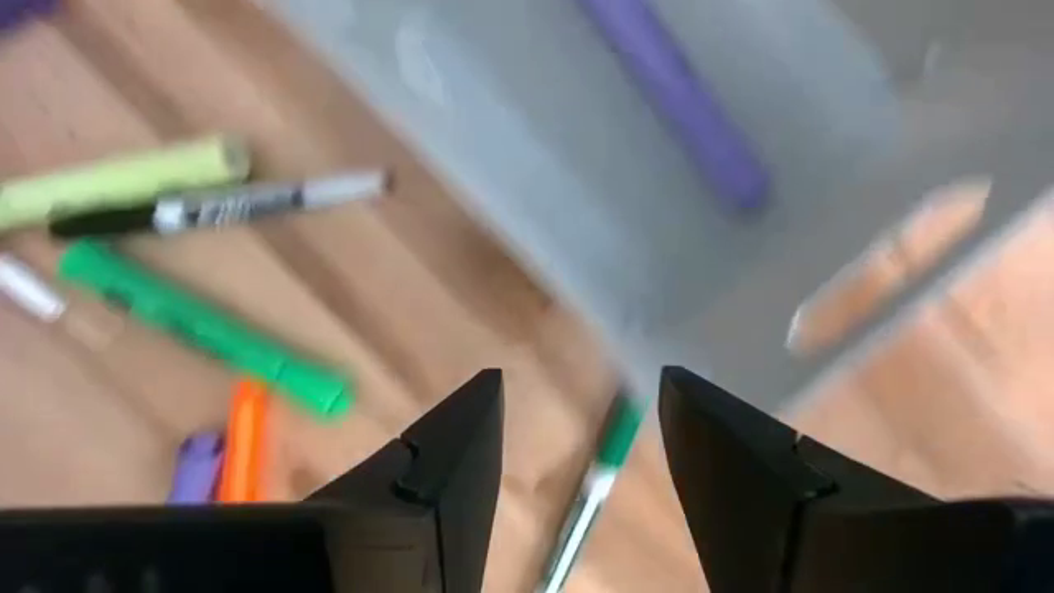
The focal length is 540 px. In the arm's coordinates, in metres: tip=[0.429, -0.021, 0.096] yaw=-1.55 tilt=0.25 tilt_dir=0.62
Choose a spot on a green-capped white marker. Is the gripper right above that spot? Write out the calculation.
Green-capped white marker: pixel (593, 485)
Spot straight below the gripper: (601, 308)
Offset right in the picture ≈ -0.001 m
Offset up in the picture ≈ -0.071 m
Picture right, in the arm's axes = (cos(yaw), sin(yaw)) = (cos(-1.55), sin(-1.55)) = (0.021, -1.000)
Picture up, in the arm's axes = (-sin(yaw), cos(yaw)) = (1.000, 0.021)
Move = offset right × picture right + offset up × picture up = -0.001 × (0.021, -1.000) + (-0.071) × (1.000, 0.021) = (-0.071, 0.000) m
New position = tip + move = (0.429, -0.021) + (-0.071, 0.000) = (0.358, -0.021) m
Length of the move = √((-0.071)² + 0.000²) = 0.071 m
Lined up (within 0.02 m)? 0.071 ≥ 0.02, so no
